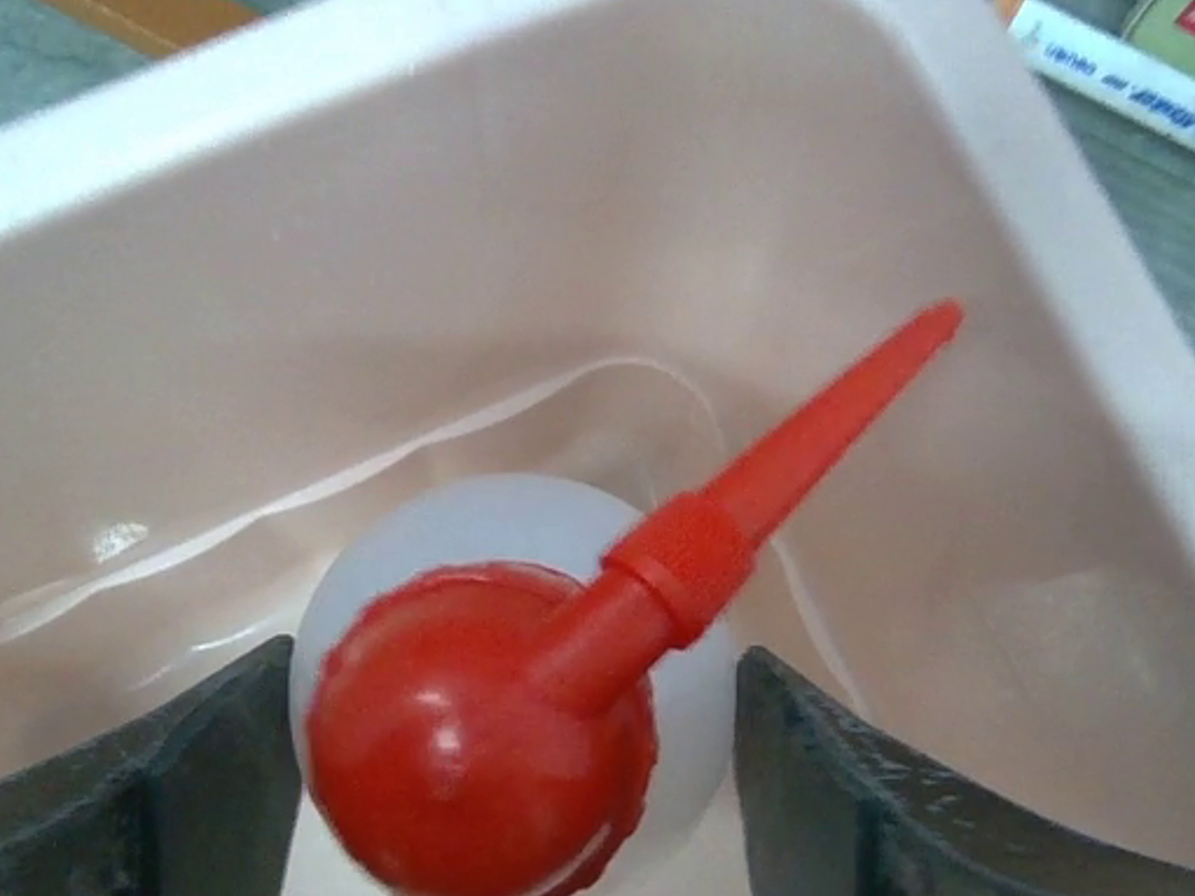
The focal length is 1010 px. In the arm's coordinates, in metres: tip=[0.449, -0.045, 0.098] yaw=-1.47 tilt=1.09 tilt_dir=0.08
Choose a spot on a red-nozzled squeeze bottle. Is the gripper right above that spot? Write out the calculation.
Red-nozzled squeeze bottle: pixel (510, 693)
Where the gripper would land: (519, 665)
Gap right in the image ≈ -0.001 m
Gap up in the image ≈ -0.007 m
Image right, in the arm's axes = (cos(yaw), sin(yaw)) = (cos(-1.47), sin(-1.47)) = (0.101, -0.995)
Image up, in the arm's axes = (-sin(yaw), cos(yaw)) = (0.995, 0.101)
Move = gap right * image right + gap up * image up = -0.001 * (0.101, -0.995) + (-0.007) * (0.995, 0.101) = (-0.007, 0.000) m
Target = tip + move = (0.449, -0.045) + (-0.007, 0.000) = (0.442, -0.045) m
Distance to move = sqrt((-0.007)^2 + 0.000^2) = 0.007 m
Lined up (within 0.02 m)? 0.007 < 0.02, so yes
